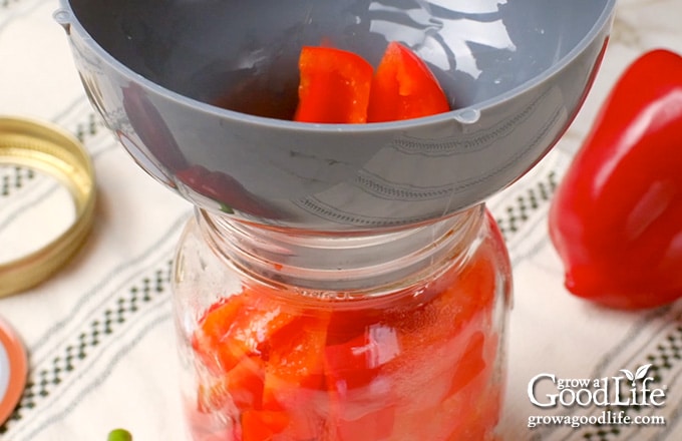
**Question:** What's the camera's distance to the jar threaded neck? In meters, please. Tell me briefly.
**Answer:** About 0.343 m.

**Question:** What's the camera's distance to the red bell pepper slice at pixel <404, 88>? In meters, please. Tell me briefly.
**Answer:** About 0.352 m.

**Question:** What's the camera's distance to the point at <576, 237>? In meters, please. Tell me briefly.
**Answer:** About 0.458 m.

**Question:** What's the camera's distance to the point at <220, 324>? In meters, please. Tell me briefly.
**Answer:** About 0.375 m.

**Question:** What's the camera's distance to the point at <490, 366>? In meters, please. Tell me briefly.
**Answer:** About 0.390 m.

**Question:** What's the camera's distance to the point at <269, 2>? In meters, please. Tell me briefly.
**Answer:** About 0.378 m.

